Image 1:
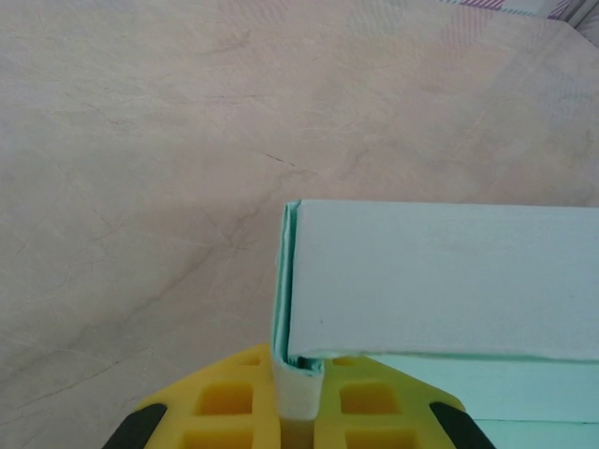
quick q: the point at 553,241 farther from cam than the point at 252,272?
no

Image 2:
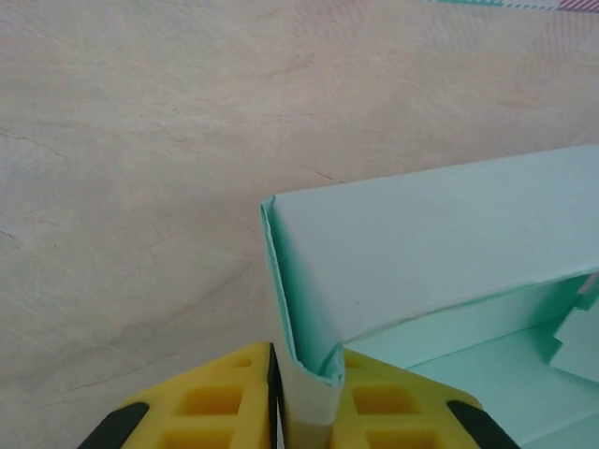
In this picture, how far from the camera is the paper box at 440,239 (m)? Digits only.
0.070

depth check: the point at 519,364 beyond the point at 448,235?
yes

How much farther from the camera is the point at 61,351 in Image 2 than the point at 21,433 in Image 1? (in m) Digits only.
0.026

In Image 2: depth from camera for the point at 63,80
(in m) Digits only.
0.240

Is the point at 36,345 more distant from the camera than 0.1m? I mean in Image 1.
yes

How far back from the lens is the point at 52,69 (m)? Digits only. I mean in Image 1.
0.212

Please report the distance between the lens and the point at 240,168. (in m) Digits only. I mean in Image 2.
0.215

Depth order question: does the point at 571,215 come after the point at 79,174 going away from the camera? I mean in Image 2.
no

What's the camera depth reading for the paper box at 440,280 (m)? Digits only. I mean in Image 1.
0.058

